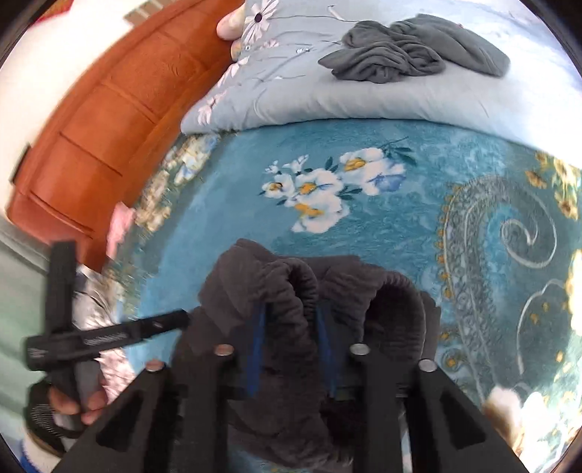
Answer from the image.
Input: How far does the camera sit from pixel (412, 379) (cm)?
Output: 5.9 cm
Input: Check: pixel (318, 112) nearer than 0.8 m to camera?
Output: yes
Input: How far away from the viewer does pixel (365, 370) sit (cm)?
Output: 6.3 cm
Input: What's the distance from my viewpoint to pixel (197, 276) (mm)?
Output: 386 mm
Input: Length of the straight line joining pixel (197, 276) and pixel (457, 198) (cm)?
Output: 41.5 cm
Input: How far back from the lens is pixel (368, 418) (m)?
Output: 0.044 m
